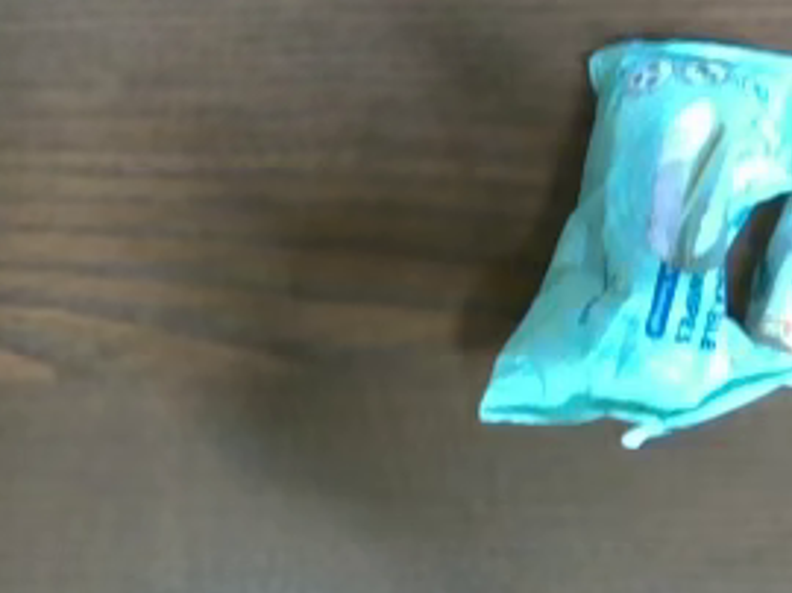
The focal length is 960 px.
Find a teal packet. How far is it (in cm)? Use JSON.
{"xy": [723, 115], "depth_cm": 24.0}
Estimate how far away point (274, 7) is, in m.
0.305
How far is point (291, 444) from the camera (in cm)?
27.0
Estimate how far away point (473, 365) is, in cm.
27.1
